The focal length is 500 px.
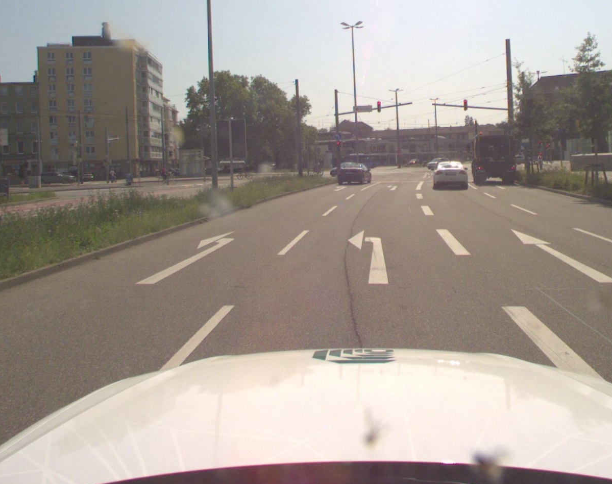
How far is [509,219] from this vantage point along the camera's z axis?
1262 cm

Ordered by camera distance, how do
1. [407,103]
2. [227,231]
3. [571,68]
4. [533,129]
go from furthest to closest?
[407,103] → [533,129] → [571,68] → [227,231]

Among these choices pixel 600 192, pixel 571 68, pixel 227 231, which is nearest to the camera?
pixel 227 231

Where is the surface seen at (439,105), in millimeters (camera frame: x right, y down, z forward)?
(10661, -10680, 37594)

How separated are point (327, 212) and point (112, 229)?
646cm

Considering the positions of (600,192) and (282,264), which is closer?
(282,264)

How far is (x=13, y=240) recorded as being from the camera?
25.4ft

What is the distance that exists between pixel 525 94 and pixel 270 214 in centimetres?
2180

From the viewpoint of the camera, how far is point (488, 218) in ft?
41.8

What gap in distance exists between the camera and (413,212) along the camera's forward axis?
47.9ft

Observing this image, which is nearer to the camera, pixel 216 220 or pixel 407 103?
pixel 216 220

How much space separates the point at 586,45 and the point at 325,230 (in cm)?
1462

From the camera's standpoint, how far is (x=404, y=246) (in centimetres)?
903

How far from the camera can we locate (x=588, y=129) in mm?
18358

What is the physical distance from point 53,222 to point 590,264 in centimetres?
971

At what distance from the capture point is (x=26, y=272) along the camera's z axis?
7.23 m

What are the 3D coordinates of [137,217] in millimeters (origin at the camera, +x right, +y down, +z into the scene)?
(-3965, -629, 12186)

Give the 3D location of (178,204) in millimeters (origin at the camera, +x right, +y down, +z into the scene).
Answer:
(-3543, -1091, 14354)

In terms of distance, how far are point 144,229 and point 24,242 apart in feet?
9.54

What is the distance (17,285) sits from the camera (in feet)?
22.5

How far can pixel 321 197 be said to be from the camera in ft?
69.8

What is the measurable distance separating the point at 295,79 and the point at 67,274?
2797cm

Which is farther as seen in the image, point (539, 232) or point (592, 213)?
point (592, 213)
